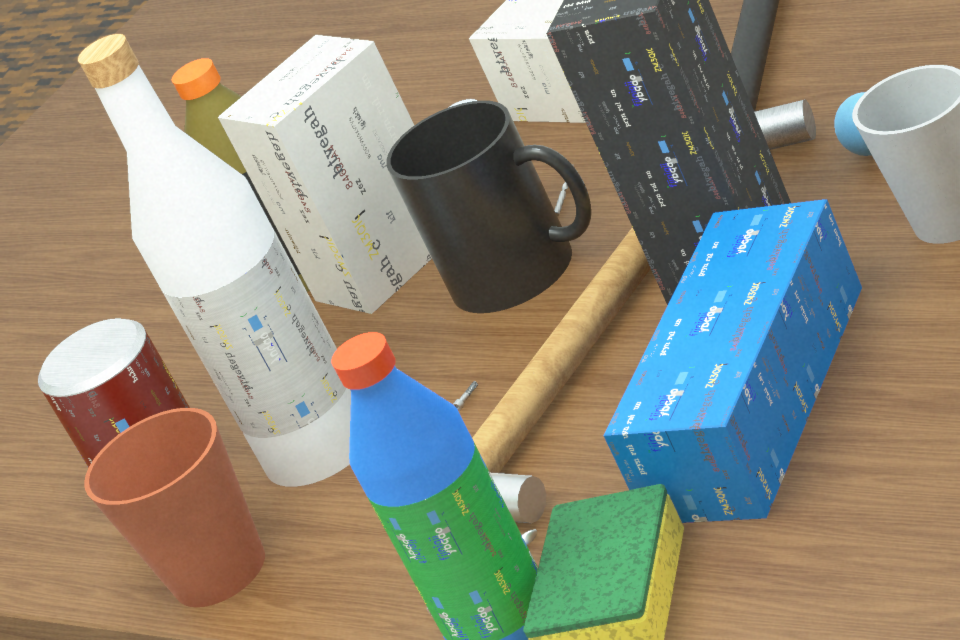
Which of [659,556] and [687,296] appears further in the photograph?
[687,296]

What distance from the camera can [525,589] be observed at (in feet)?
4.591

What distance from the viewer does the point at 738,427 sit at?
1.398 meters

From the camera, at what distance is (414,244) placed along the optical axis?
177.8 cm

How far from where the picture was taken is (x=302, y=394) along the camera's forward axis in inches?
62.76

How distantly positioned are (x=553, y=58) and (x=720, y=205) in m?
0.306

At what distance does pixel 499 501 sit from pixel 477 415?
0.231m

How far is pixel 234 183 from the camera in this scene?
5.076 ft

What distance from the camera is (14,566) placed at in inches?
66.35

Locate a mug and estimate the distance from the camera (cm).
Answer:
(486, 205), 166.0 cm

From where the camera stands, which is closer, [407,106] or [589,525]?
[589,525]

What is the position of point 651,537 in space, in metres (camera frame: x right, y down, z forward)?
(0.090, 0.114, 1.389)

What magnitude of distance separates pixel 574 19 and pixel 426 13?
0.605 metres

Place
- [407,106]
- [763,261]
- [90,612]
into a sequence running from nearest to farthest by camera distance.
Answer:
[763,261] < [90,612] < [407,106]

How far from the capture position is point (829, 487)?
1419mm

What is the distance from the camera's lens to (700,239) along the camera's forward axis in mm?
1544

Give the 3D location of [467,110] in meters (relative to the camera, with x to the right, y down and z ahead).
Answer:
(-0.008, -0.136, 1.712)

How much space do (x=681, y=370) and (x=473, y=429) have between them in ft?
0.657

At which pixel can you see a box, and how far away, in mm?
(666, 119), 1537 mm
